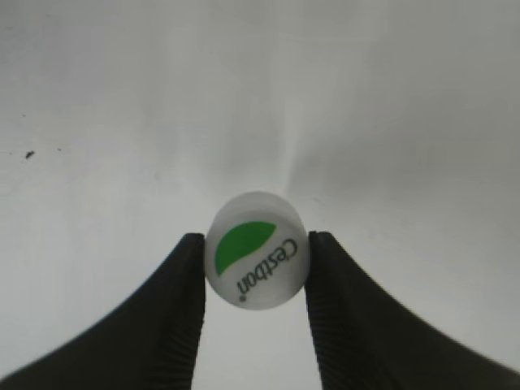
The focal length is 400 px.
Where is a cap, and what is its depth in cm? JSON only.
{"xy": [256, 248], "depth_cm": 10.2}
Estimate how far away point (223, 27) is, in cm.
12.1
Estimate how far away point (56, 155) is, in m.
0.138
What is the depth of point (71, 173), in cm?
14.0
